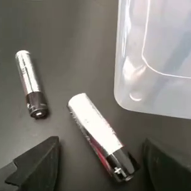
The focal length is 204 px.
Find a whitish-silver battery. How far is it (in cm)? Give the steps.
Position in the image: (101, 136)
Endpoints: (71, 98), (131, 179)
Span in pixels = sqrt((131 - 71)^2 + (179 - 98)^2) = 101 px
Actual span ≈ 5.0 cm
Distance = focal length * actual span / span in pixels = 204 * 5.0 / 101 = 10.1 cm
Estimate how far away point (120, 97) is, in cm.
11.3
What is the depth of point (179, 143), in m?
0.104
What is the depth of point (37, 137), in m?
0.106
